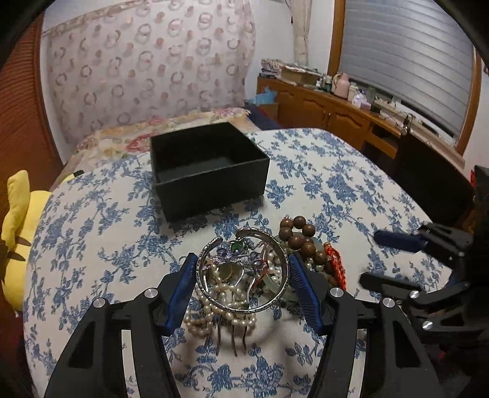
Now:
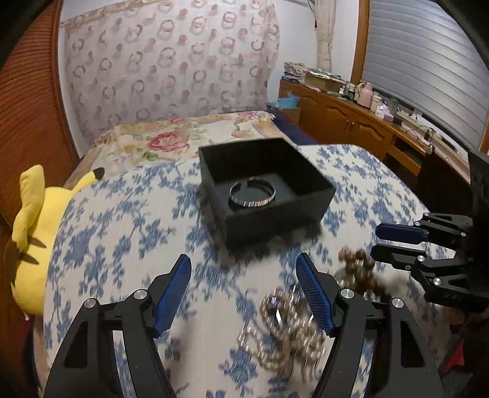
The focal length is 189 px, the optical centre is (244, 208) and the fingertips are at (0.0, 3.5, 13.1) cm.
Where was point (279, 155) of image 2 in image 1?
[224, 138]
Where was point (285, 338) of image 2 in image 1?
[206, 300]
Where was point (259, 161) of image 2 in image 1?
[206, 146]
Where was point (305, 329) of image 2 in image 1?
[230, 294]
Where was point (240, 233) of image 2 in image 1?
[174, 204]
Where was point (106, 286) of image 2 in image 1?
[71, 260]
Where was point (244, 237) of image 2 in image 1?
[181, 209]
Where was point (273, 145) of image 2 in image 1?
[218, 128]
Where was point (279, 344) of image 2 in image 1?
[204, 307]
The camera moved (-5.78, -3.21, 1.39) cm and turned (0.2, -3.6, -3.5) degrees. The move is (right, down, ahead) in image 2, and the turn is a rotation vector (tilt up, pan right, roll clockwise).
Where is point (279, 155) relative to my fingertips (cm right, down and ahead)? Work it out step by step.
In image 1: (224, 138)
Lens distortion: too large to triangulate
Depth ≈ 28.0 cm
Right of the camera ≈ 5.5 cm
Down from the camera ≈ -8.1 cm
From the fingertips = (right, down, depth) − fingertips = (5.5, -8.1, 28.0) − (0.0, 3.5, 13.1) = (5.5, -11.6, 14.9) cm
Between the fingers? no
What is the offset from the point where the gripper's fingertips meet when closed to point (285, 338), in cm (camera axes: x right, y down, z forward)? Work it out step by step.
In image 1: (206, 300)
Lens distortion: too large to triangulate
Depth ≈ 12.4 cm
Right of the camera ≈ 3.3 cm
Down from the camera ≈ 10.5 cm
From the fingertips = (right, down, depth) − fingertips = (3.3, 10.5, 12.4) − (0.0, 3.5, 13.1) = (3.3, 7.0, -0.7) cm
Between the fingers? no
